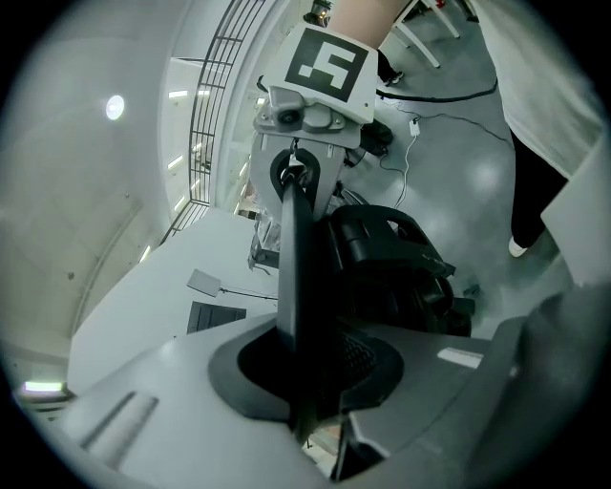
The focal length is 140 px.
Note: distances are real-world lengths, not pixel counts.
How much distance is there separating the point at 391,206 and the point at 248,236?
246.8cm

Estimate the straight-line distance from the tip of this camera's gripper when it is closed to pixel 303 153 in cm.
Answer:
14.7

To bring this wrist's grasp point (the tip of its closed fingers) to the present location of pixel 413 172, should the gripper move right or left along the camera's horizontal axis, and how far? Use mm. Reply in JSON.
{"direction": "right", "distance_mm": 943}

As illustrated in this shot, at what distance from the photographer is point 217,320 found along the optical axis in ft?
4.582

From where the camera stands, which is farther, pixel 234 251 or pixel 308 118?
pixel 234 251

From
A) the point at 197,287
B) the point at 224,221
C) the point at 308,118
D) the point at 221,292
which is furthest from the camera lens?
the point at 224,221

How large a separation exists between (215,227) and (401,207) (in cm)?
302.7

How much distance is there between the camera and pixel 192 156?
3.449 metres

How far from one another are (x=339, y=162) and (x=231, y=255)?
2.491 metres

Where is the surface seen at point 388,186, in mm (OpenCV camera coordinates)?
(840, -540, 1283)

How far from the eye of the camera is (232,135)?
3053 millimetres

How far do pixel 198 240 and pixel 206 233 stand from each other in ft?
0.742

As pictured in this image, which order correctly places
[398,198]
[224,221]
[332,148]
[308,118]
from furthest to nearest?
[224,221], [398,198], [332,148], [308,118]

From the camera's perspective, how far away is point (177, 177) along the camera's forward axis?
5183 mm

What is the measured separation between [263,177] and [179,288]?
235.0cm

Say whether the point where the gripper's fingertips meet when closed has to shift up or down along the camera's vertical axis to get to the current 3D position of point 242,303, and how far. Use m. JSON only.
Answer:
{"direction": "down", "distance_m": 0.803}

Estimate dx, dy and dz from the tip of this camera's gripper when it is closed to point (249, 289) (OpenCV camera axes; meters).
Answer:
(-0.805, 0.667, 1.817)

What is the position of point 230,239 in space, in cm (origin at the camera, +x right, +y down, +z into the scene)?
(-139.6, -1.4, 251.1)

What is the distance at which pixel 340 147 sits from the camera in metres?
0.131

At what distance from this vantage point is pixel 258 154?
0.126m

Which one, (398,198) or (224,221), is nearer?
(398,198)

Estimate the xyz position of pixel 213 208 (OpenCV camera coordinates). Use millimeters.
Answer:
(-3329, -1139, 4635)

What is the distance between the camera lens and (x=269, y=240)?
1.300 metres

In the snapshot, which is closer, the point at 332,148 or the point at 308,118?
the point at 308,118

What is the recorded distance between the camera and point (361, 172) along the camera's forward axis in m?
1.749

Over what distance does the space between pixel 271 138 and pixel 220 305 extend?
2.042 m

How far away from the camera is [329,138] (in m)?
0.125
